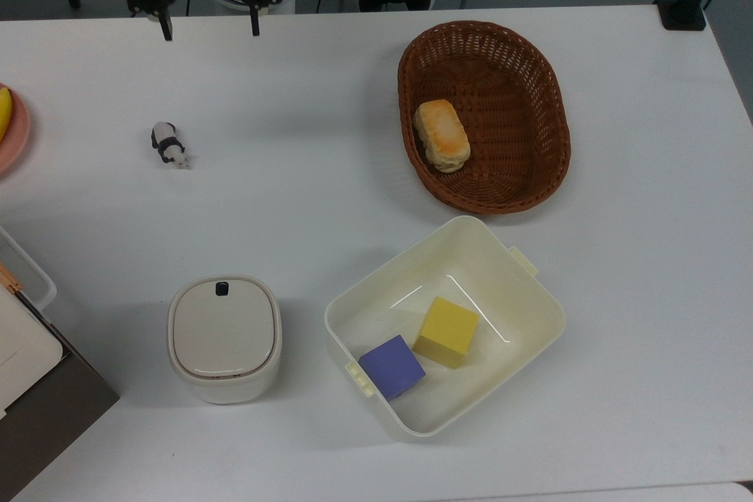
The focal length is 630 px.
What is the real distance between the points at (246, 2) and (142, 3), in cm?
10.3
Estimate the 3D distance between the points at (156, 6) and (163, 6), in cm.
0.7
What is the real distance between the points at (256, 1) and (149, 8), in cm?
10.8
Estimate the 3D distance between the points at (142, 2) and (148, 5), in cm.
0.7
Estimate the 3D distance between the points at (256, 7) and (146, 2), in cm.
10.9
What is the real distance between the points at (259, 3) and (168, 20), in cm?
10.4
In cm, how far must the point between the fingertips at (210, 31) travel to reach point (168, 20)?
4.5
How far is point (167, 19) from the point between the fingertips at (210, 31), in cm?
4.7
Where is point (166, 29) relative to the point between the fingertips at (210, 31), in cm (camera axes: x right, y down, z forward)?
-4.3, 0.5, -2.1
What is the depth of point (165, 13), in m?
0.65
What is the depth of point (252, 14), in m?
0.64
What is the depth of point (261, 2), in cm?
63.1
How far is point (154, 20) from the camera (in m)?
0.65
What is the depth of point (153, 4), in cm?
62.0
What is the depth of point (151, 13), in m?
0.63
